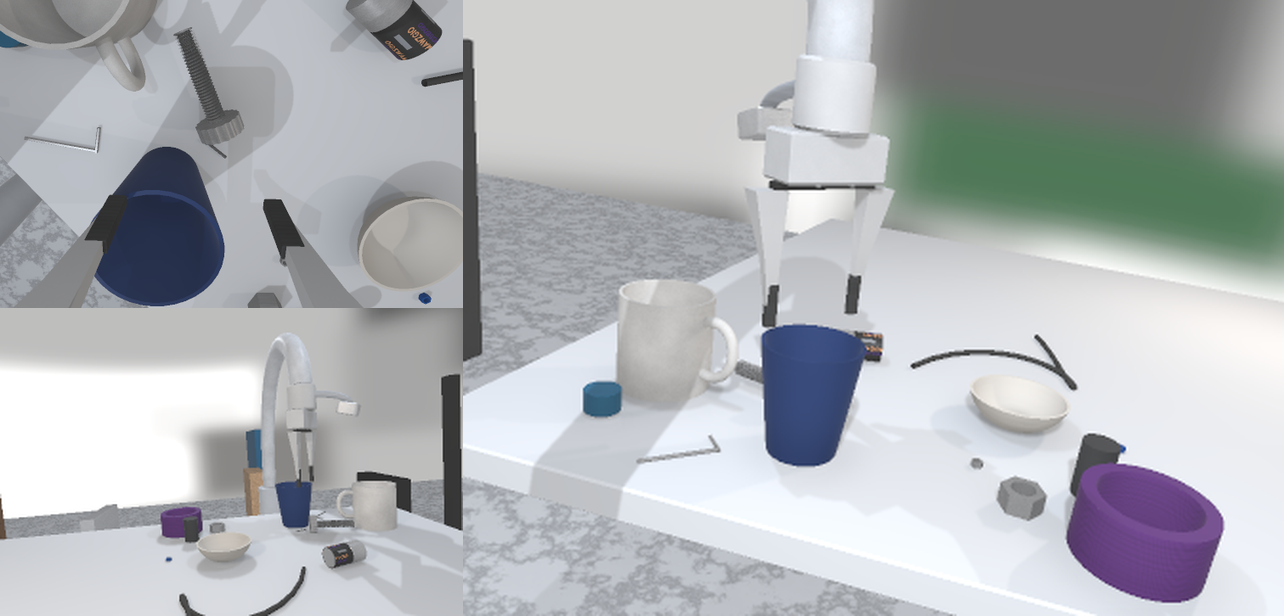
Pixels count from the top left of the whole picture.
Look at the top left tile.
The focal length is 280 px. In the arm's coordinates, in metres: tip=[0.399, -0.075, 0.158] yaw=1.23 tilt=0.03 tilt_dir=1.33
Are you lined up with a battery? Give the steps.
Battery: pixel (393, 18)
Where the gripper would land: (193, 138)
Error right in the picture ≈ 0.142 m
Error up in the picture ≈ 0.105 m
Picture right, in the arm's axes = (cos(yaw), sin(yaw)) = (cos(1.23), sin(1.23)) = (0.334, 0.942)
Picture up, in the arm's axes = (-sin(yaw), cos(yaw)) = (-0.942, 0.334)
Move = error right · picture right + error up · picture up = 0.142 · (0.334, 0.942) + 0.105 · (-0.942, 0.334) = (-0.051, 0.169) m
New position = tip + move = (0.399, -0.075) + (-0.051, 0.169) = (0.348, 0.094) m
Distance to move = √((-0.051)² + 0.169²) = 0.177 m
Lined up (within 0.02 m)? 0.177 ≥ 0.02, so no
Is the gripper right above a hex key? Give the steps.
Hex key: pixel (69, 145)
Where the gripper would land: (193, 138)
Error right in the picture ≈ -0.112 m
Error up in the picture ≈ -0.008 m
Picture right, in the arm's axes = (cos(yaw), sin(yaw)) = (cos(1.23), sin(1.23)) = (0.334, 0.942)
Picture up, in the arm's axes = (-sin(yaw), cos(yaw)) = (-0.942, 0.334)
Move = error right · picture right + error up · picture up = -0.112 · (0.334, 0.942) + (-0.008) · (-0.942, 0.334) = (-0.030, -0.108) m
New position = tip + move = (0.399, -0.075) + (-0.030, -0.108) = (0.369, -0.183) m
Distance to move = √((-0.030)² + (-0.108)²) = 0.112 m
Lined up (within 0.02 m)? 0.112 ≥ 0.02, so no
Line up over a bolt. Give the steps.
Bolt: pixel (217, 151)
Where the gripper would land: (193, 138)
Error right in the picture ≈ 0.023 m
Error up in the picture ≈ -0.011 m
Picture right, in the arm's axes = (cos(yaw), sin(yaw)) = (cos(1.23), sin(1.23)) = (0.334, 0.942)
Picture up, in the arm's axes = (-sin(yaw), cos(yaw)) = (-0.942, 0.334)
Move = error right · picture right + error up · picture up = 0.023 · (0.334, 0.942) + (-0.011) · (-0.942, 0.334) = (0.018, 0.018) m
New position = tip + move = (0.399, -0.075) + (0.018, 0.018) = (0.417, -0.057) m
Distance to move = √(0.018² + 0.018²) = 0.025 m
Lined up to begin with (within 0.02 m)? 0.025 ≥ 0.02, so no
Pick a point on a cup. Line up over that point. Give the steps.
Cup: pixel (163, 233)
Where the gripper would land: (193, 138)
Error right in the picture ≈ -0.024 m
Error up in the picture ≈ -0.071 m
Picture right, in the arm's axes = (cos(yaw), sin(yaw)) = (cos(1.23), sin(1.23)) = (0.334, 0.942)
Picture up, in the arm's axes = (-sin(yaw), cos(yaw)) = (-0.942, 0.334)
Move = error right · picture right + error up · picture up = -0.024 · (0.334, 0.942) + (-0.071) · (-0.942, 0.334) = (0.059, -0.046) m
New position = tip + move = (0.399, -0.075) + (0.059, -0.046) = (0.458, -0.121) m
Distance to move = √(0.059² + (-0.046)²) = 0.075 m
Lined up to begin with (within 0.02 m)? 0.075 ≥ 0.02, so no
